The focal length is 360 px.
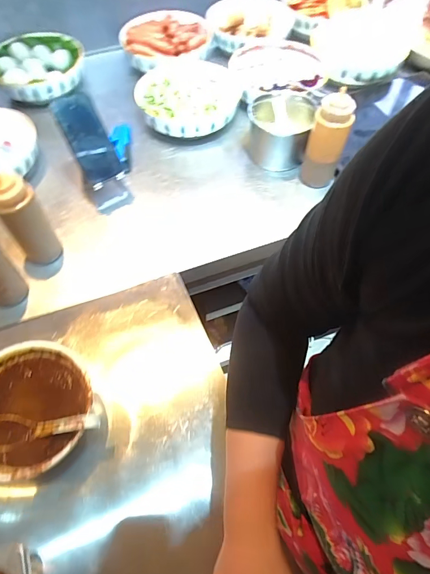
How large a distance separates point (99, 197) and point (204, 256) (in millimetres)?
245

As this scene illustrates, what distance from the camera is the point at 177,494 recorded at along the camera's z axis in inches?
18.81

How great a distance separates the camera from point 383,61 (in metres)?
1.249

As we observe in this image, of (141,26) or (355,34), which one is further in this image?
(355,34)

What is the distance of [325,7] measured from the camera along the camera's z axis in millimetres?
1084

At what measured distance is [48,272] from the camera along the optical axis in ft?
2.193

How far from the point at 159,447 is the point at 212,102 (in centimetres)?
76.3

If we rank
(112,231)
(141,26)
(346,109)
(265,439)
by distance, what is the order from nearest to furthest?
1. (265,439)
2. (346,109)
3. (112,231)
4. (141,26)

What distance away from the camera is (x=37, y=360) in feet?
1.691

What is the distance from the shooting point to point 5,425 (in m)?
0.469

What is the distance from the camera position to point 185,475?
19.33 inches

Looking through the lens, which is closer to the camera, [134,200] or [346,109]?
[346,109]

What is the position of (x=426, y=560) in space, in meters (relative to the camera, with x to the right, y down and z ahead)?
(0.101, 0.130, 0.167)

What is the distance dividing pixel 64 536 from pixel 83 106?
663 millimetres

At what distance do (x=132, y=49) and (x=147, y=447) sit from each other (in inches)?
36.31

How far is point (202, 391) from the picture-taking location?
1.750ft

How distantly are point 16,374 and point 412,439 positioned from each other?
51.7 cm

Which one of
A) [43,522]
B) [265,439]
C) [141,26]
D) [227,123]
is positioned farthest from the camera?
[141,26]

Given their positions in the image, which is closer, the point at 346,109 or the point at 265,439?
the point at 265,439

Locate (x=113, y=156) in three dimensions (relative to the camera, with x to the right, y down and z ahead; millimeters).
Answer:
(-193, -243, 702)

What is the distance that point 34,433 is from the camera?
0.469 metres

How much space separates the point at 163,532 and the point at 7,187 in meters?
0.537

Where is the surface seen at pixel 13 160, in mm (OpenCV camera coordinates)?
(-421, -262, 769)
